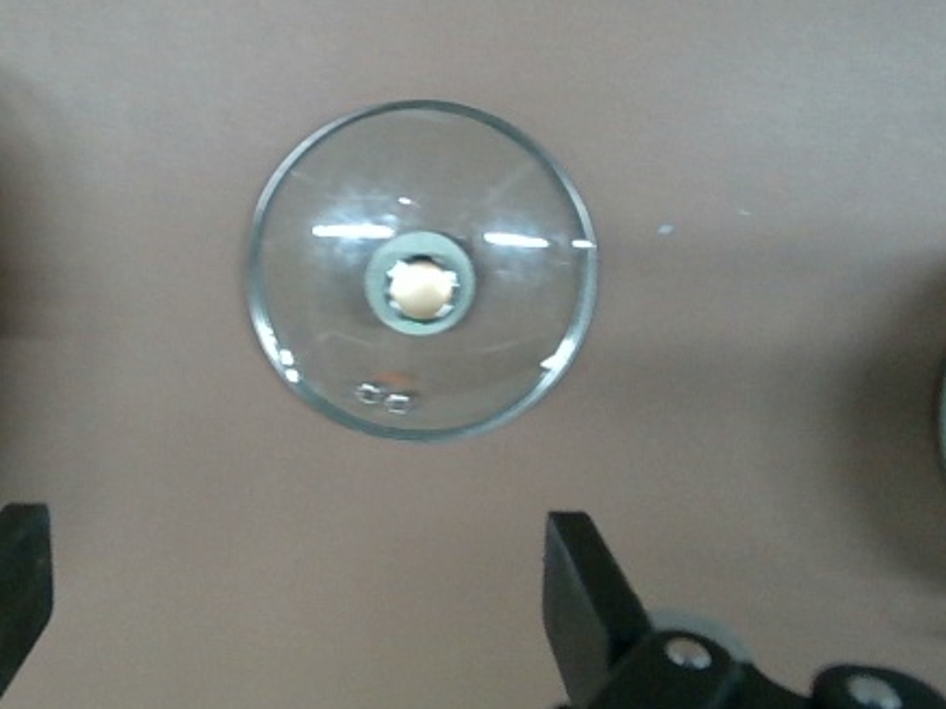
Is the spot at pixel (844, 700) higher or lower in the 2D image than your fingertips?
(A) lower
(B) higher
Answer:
A
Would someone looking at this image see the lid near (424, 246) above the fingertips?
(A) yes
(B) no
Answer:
A
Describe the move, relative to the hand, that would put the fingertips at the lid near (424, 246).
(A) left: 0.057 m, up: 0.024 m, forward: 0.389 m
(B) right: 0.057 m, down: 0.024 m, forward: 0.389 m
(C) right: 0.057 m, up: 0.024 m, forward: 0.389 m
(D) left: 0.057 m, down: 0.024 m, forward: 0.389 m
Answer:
C
